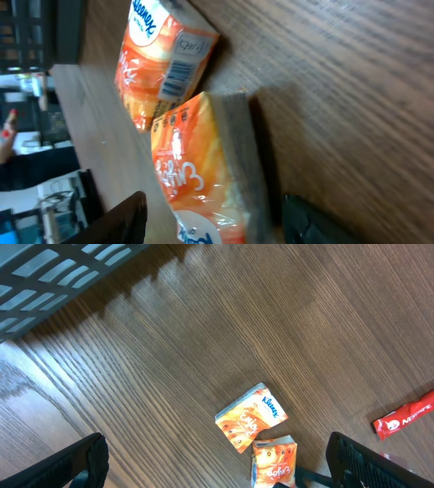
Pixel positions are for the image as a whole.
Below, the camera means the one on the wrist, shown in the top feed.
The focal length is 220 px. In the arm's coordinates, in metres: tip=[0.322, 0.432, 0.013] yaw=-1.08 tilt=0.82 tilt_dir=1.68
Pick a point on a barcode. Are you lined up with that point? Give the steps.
Barcode: at (178, 71)
Going straight down, the gripper lands at: (214, 202)
Gap right in the image ≈ -0.034 m
Gap up in the image ≈ 0.058 m
Image right, in the arm's axes = (cos(yaw), sin(yaw)) = (cos(-1.08), sin(-1.08)) = (0.471, -0.882)
Image up, in the arm's axes = (-sin(yaw), cos(yaw)) = (0.882, 0.471)
Move = gap right × image right + gap up × image up = -0.034 × (0.471, -0.882) + 0.058 × (0.882, 0.471) = (0.035, 0.057) m
Target = tip + move = (0.322, 0.432) + (0.035, 0.057) = (0.357, 0.489) m
Distance to move = √(0.035² + 0.057²) = 0.067 m
Lined up (within 0.02 m)? 0.067 ≥ 0.02, so no
